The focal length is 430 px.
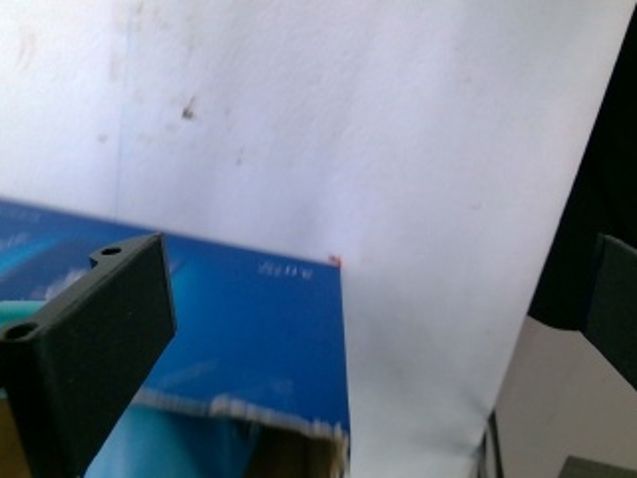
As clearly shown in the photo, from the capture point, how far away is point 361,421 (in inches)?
12.93

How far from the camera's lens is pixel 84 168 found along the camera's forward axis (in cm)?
28.3

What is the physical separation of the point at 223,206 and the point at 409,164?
0.125m

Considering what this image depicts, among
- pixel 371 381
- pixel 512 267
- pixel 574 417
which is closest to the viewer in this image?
pixel 512 267

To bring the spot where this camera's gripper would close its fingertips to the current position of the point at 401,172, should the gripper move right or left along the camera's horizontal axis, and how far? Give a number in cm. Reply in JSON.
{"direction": "right", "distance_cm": 3.9}

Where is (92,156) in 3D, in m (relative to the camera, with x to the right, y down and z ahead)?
(-0.144, -0.053, 0.281)

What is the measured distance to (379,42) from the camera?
0.261 metres

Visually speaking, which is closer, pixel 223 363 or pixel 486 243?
pixel 223 363

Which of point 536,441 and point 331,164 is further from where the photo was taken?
point 536,441

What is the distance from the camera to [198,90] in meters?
0.269

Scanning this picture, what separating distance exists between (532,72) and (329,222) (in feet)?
0.523

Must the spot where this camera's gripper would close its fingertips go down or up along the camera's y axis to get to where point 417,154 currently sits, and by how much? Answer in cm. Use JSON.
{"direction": "up", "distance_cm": 6.1}

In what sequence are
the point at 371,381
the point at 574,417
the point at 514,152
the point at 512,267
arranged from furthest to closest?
the point at 574,417 > the point at 371,381 > the point at 512,267 > the point at 514,152

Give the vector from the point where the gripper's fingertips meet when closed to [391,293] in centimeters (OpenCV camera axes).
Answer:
(3.6, 3.2, 19.0)

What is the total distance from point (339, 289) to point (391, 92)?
0.416 feet

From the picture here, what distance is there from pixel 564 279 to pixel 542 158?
0.567ft

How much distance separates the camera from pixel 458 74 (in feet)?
0.868

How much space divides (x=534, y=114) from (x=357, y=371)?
0.704ft

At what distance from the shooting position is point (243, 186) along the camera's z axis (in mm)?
284

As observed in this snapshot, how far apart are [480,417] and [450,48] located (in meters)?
0.267

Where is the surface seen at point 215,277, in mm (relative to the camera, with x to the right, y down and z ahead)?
(-55, 21, 236)

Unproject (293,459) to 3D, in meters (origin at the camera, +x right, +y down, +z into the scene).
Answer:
(-0.008, 0.073, 0.142)

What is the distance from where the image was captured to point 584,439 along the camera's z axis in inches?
37.14

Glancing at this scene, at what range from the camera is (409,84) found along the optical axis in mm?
267

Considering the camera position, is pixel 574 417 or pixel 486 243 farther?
pixel 574 417

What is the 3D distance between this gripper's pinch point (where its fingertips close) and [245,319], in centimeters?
10.5

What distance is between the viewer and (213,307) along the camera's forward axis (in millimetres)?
203
